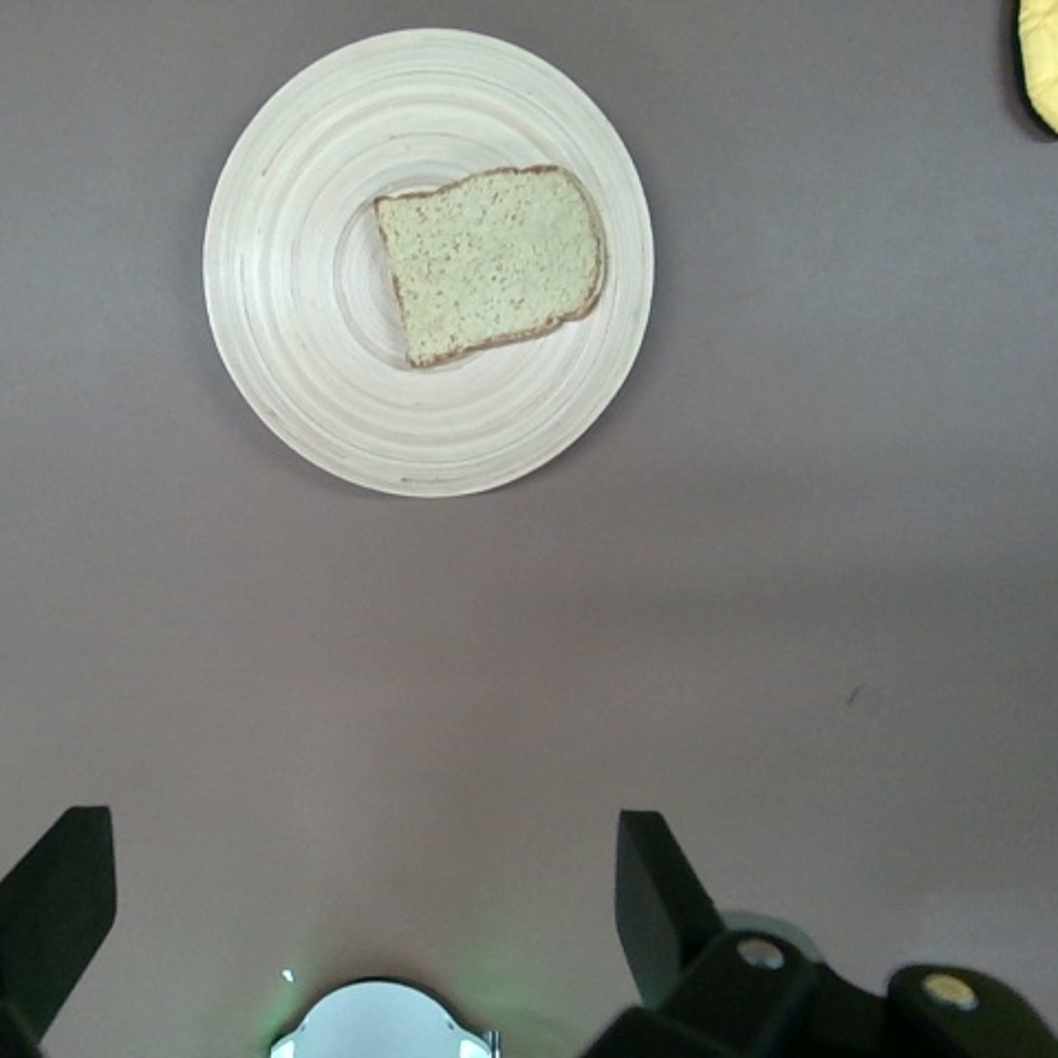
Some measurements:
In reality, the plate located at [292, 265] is 11.9in wide.
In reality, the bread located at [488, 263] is 5.8in wide.
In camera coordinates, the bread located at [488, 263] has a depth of 22.7in.
